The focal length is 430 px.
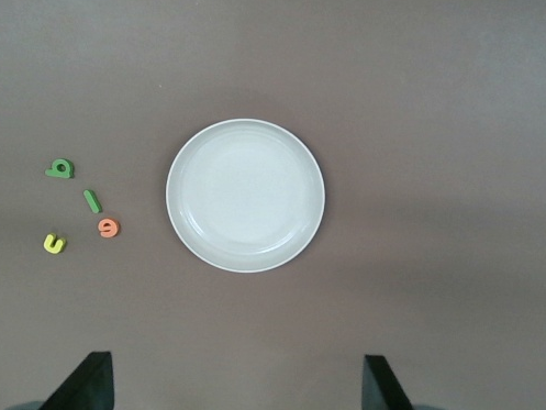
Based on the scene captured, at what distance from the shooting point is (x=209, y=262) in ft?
1.848

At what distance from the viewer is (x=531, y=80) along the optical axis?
0.517 m

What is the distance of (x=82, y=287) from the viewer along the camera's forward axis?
595 millimetres

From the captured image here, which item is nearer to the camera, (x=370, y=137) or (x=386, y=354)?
(x=370, y=137)

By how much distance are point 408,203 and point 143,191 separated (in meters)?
0.348

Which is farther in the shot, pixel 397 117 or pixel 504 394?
pixel 504 394

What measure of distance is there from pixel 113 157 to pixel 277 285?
0.906 ft

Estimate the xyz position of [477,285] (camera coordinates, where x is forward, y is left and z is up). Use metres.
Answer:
(0.582, -0.281, -0.110)

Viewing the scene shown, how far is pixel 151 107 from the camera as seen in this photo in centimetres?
53.2

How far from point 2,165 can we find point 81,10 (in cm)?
22.6

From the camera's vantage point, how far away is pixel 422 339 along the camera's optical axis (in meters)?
0.604

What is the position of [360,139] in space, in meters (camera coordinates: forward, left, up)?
(0.538, -0.111, 0.083)

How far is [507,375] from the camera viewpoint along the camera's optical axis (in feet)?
2.020

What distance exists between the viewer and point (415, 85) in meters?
0.521

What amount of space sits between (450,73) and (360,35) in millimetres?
119

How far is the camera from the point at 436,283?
582mm

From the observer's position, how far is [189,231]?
1.845 feet

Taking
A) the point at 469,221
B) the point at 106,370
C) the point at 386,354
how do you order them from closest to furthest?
the point at 106,370
the point at 469,221
the point at 386,354

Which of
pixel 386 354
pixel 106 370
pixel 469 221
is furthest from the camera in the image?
pixel 386 354

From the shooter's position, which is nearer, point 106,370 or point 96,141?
point 106,370

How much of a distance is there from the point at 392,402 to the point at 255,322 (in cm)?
50.4

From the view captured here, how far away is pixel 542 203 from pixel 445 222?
12.6 cm

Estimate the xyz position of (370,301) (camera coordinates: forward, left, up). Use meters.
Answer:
(0.591, -0.136, -0.135)
